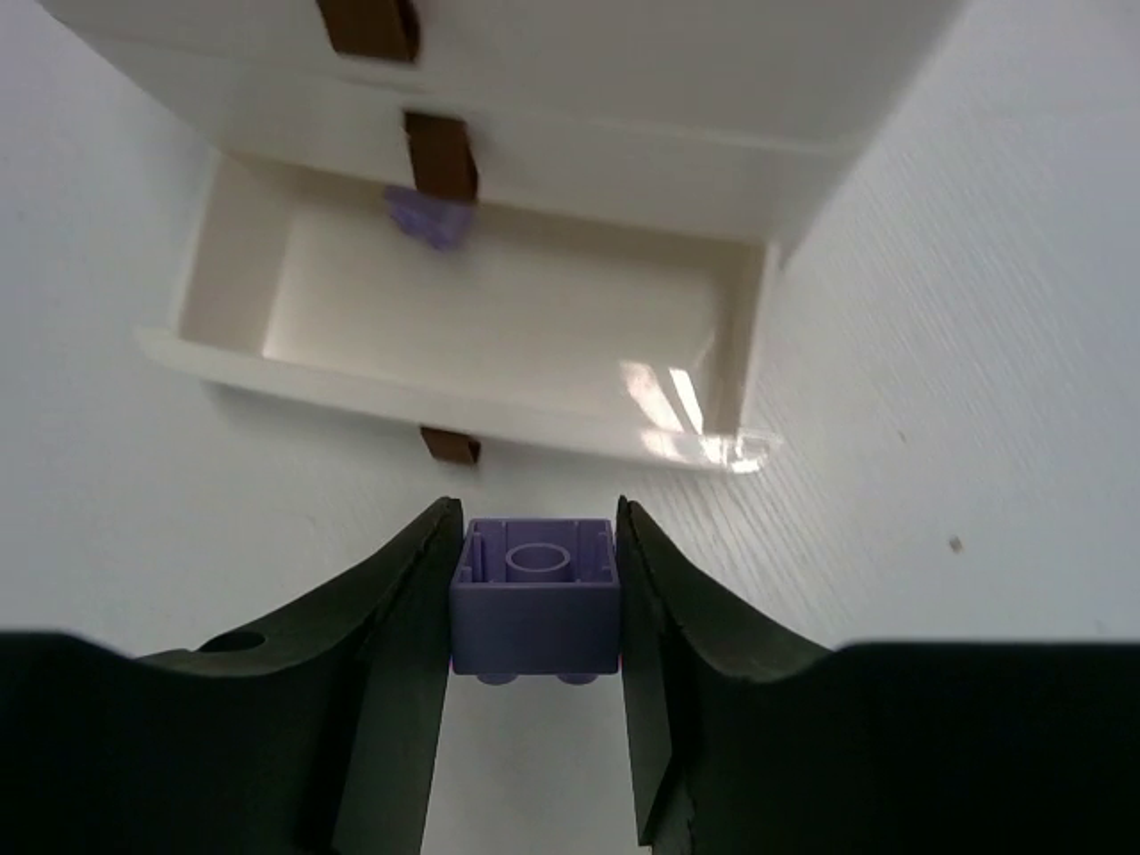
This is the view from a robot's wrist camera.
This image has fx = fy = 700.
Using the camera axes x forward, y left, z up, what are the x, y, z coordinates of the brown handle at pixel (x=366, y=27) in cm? [16.1, 4.8, 9.6]
